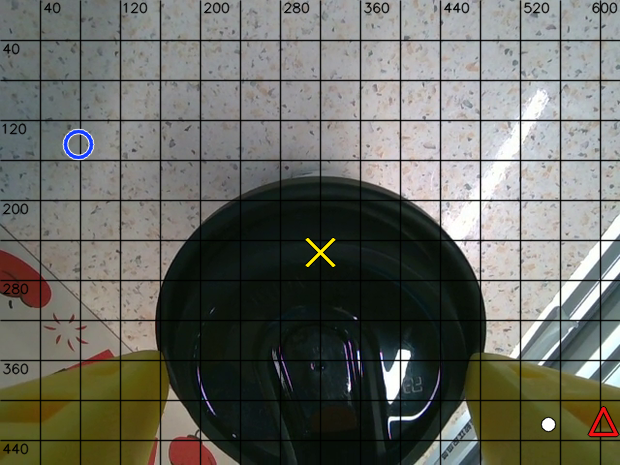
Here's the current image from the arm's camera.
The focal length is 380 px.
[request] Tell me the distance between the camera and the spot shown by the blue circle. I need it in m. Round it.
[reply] 0.20
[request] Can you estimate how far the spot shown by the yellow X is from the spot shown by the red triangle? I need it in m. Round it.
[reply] 0.06
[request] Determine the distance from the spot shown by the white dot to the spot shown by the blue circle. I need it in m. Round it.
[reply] 0.23
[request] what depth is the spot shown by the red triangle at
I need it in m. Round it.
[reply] 0.07
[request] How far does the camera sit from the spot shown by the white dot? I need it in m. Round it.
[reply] 0.06
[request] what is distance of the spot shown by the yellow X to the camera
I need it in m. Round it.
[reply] 0.08
